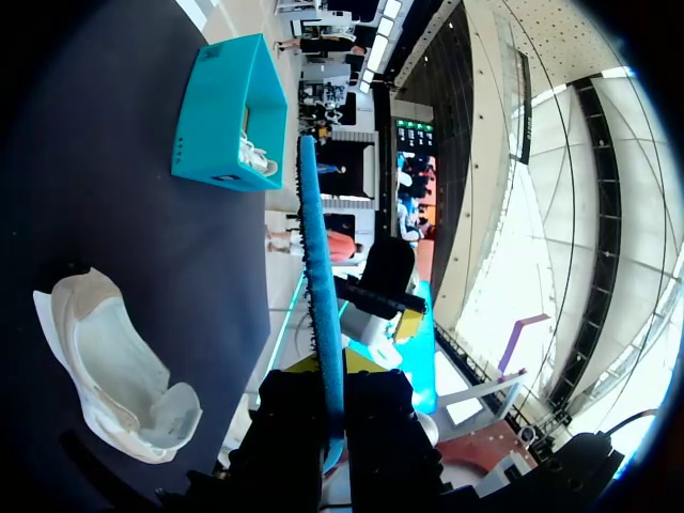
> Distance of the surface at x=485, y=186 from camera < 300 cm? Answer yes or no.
No.
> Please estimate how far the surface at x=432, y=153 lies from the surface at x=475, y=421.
762.1 cm.
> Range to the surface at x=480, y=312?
490.3 cm.
